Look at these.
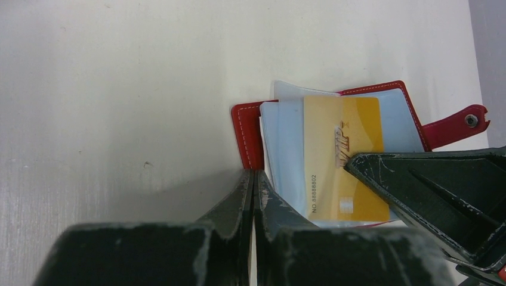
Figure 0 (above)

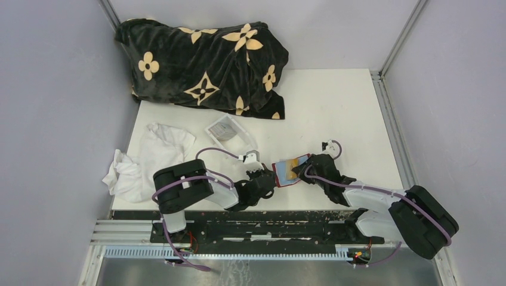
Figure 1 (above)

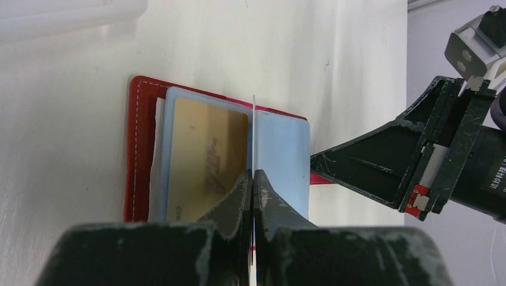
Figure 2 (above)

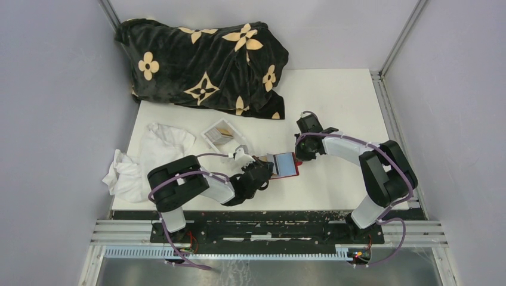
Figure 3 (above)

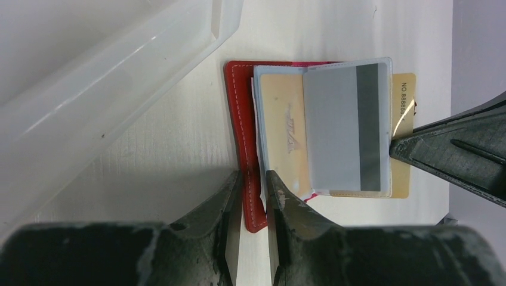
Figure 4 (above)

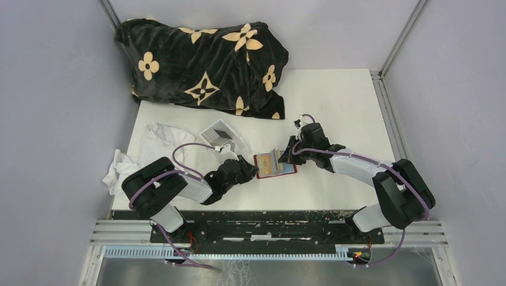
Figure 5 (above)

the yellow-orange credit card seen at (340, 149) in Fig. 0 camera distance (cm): 17.1
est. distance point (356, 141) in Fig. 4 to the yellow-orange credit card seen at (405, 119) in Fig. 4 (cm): 3.3
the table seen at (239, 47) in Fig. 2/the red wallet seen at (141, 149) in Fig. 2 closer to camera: red wallet
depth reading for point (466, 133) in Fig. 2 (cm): 15.5
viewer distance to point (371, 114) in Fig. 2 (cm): 38.5
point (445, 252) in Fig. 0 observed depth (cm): 14.6
